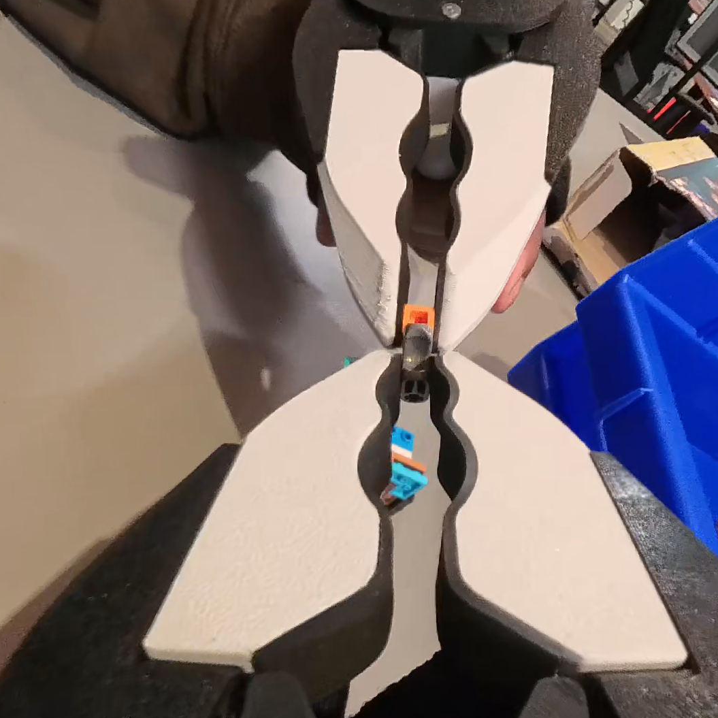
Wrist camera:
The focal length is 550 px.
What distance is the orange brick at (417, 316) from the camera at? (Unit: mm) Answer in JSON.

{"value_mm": 145}

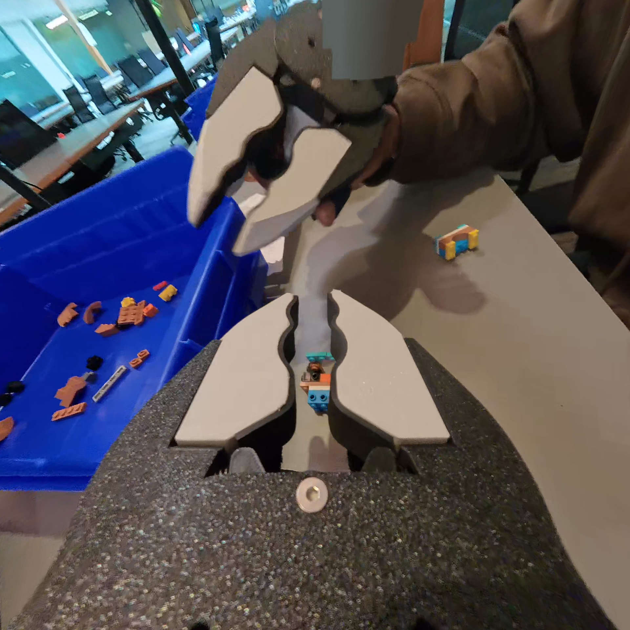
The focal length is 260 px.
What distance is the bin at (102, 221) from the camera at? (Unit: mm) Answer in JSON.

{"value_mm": 244}

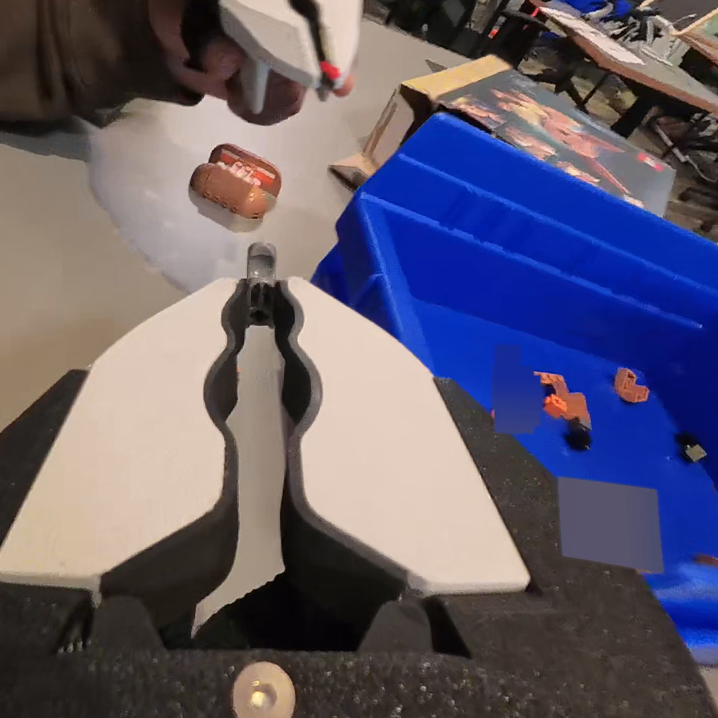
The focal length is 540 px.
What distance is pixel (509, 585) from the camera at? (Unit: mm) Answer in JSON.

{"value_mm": 70}

